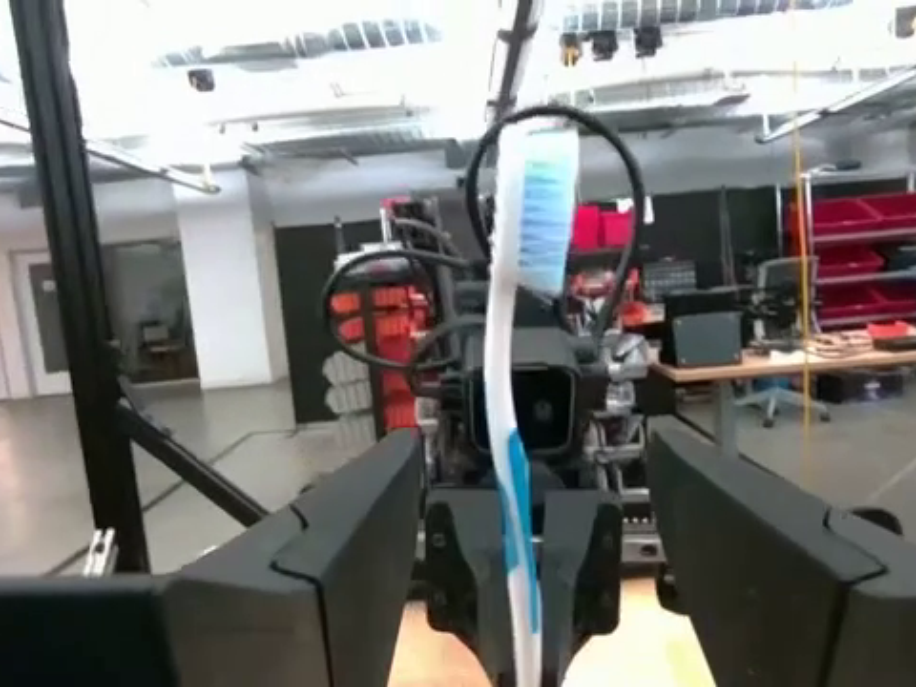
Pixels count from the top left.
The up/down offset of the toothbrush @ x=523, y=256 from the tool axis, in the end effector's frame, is 0.027 m up.
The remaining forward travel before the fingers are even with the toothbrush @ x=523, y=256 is 0.037 m.
